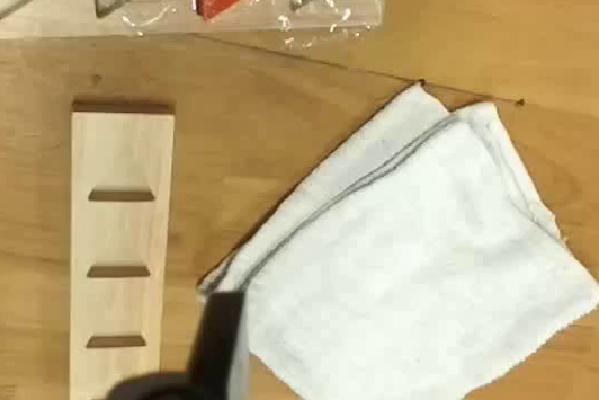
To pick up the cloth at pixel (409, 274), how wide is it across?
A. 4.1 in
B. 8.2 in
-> B
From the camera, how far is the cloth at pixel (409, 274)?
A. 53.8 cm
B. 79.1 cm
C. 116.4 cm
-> A
